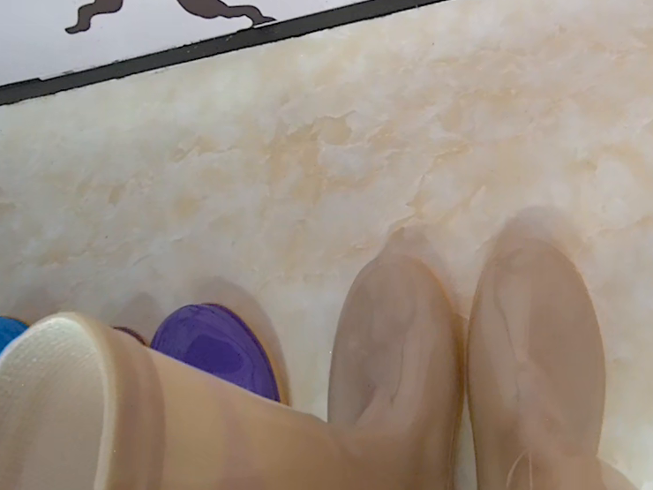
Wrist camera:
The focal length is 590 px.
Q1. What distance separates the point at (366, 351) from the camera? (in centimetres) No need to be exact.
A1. 40 cm

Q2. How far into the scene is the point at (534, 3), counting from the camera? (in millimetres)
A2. 467 mm

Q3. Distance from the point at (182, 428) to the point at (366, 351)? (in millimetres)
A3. 229 mm

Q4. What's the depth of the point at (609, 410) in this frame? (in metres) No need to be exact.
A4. 0.35 m

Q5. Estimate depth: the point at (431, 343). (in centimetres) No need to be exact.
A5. 37 cm

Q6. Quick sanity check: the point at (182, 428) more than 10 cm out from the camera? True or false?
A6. true

